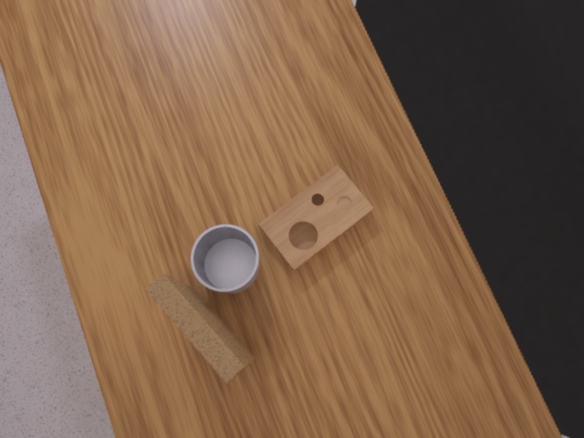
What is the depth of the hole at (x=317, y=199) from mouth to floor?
~0.8 in
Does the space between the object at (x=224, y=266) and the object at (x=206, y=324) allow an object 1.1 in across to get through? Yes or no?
no
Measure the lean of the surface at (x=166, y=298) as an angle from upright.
~90°
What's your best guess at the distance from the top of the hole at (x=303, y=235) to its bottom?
~0.8 in
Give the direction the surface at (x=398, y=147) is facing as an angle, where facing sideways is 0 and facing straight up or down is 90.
~90°
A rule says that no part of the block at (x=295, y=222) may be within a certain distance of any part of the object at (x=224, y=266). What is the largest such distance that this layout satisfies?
~0.9 in
